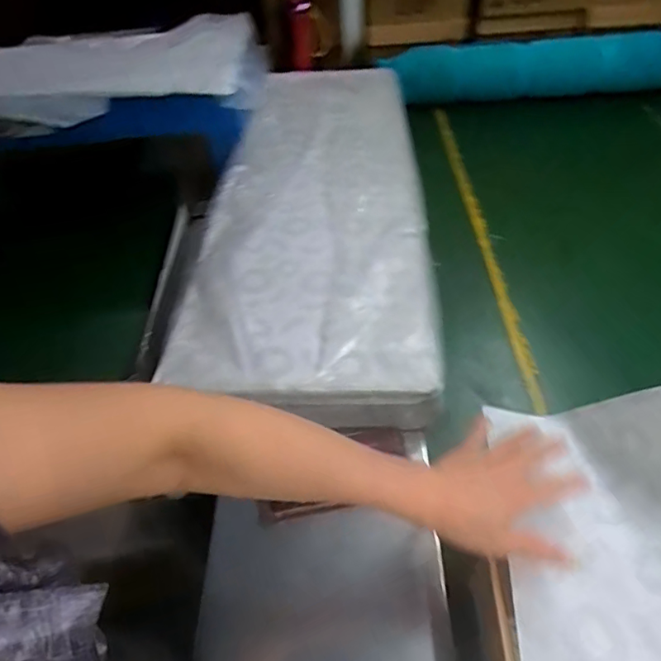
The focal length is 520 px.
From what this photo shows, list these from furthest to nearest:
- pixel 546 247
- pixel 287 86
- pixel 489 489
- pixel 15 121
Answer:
1. pixel 287 86
2. pixel 15 121
3. pixel 546 247
4. pixel 489 489

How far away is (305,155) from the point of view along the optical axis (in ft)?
2.908

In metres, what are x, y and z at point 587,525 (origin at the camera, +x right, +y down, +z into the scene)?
(0.219, 0.166, 0.440)

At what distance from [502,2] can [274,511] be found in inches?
46.67

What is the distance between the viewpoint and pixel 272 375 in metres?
0.581

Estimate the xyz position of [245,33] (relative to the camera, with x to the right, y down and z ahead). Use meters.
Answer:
(-0.167, -0.585, 1.017)

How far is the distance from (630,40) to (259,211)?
0.945 meters

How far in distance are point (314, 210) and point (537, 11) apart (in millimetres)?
818

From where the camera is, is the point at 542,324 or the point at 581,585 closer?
the point at 581,585

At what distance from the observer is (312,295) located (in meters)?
0.663

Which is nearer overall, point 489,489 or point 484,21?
point 489,489

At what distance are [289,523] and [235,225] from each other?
43.4 cm

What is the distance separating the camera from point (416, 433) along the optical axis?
0.613 m

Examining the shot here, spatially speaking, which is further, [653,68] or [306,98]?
[653,68]

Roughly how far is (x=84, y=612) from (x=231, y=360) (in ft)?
1.172

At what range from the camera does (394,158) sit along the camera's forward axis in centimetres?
89.2

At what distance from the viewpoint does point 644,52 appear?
1137 mm

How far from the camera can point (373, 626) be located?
1.613ft

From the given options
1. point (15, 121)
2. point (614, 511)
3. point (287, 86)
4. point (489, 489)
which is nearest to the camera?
point (489, 489)

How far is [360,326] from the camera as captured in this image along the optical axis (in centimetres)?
62.3

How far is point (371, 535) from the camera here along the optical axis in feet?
1.744

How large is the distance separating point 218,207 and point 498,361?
1.576ft

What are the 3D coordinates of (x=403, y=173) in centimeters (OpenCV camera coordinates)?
(12.2, -26.1, 86.1)
